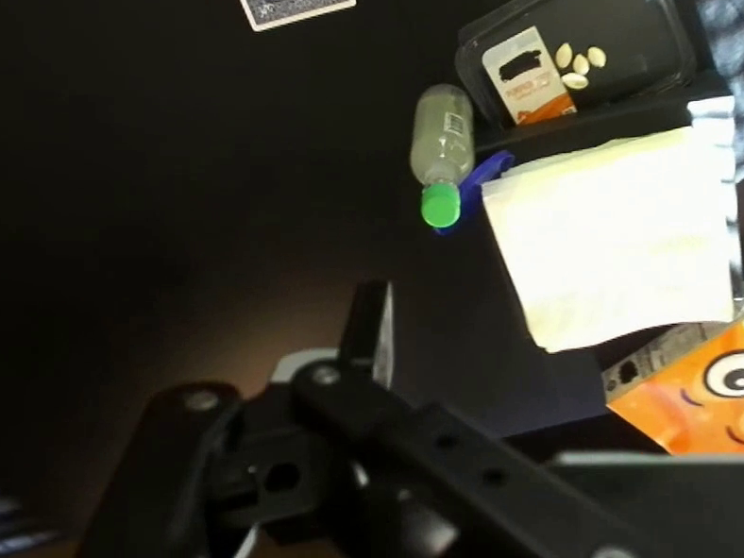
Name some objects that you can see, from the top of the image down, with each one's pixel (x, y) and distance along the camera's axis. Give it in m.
1. bottle with green cap: [442, 151]; 0.485 m
2. blue plastic object: [470, 188]; 0.540 m
3. white napkin: [601, 244]; 0.559 m

